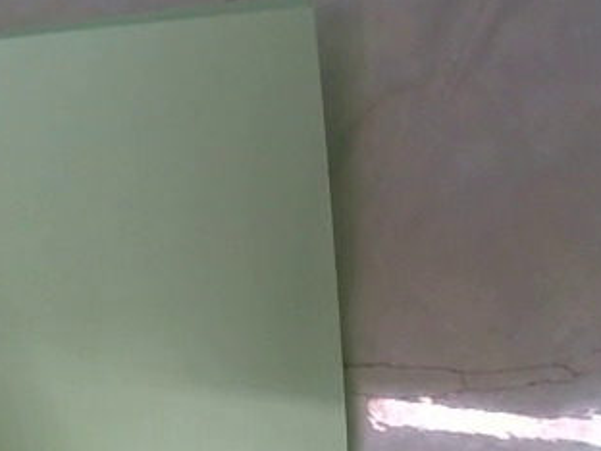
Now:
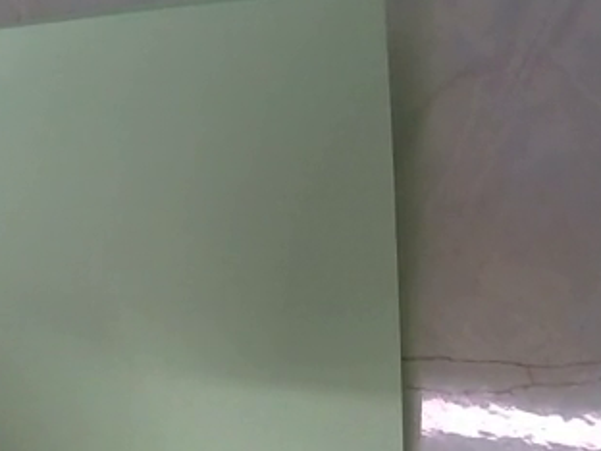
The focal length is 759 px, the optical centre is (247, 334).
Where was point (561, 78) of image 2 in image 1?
[482, 97]
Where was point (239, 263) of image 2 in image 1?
[188, 273]
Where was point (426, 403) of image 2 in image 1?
[367, 408]
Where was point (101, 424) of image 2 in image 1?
[61, 430]
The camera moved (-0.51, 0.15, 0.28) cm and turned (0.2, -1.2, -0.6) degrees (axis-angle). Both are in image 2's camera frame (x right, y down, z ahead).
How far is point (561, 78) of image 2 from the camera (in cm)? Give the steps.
In image 1: (482, 97)
Lens distortion: small
Without the rotation = (482, 97) rotated by (-0.2, 1.2, 0.6) degrees = (502, 101)
Parallax in x = 502 - 561 = -59 px
Pixels from centre = 502 - 247 = 255 px
Depth = (focal length · move right - pixels from centre · move ahead) / parallax = (759 · (-0.51) - 255 · 0.28) / (-59) = (-387.09 - 71.4) / (-59) = -458.49 / (-59) = 7.8 cm
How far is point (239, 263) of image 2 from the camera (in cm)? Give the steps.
In image 1: (188, 273)
Lens distortion: small
Without the rotation = (188, 273) rotated by (-0.2, 1.2, 0.6) degrees = (205, 275)
Parallax in x = 205 - 239 = -34 px
Pixels from centre = 205 - 247 = -42 px
Depth = (focal length · move right - pixels from centre · move ahead) / parallax = (759 · (-0.51) - (-42) · 0.28) / (-34) = (-387.09 - (-11.76)) / (-34) = -375.33 / (-34) = 11.0 cm
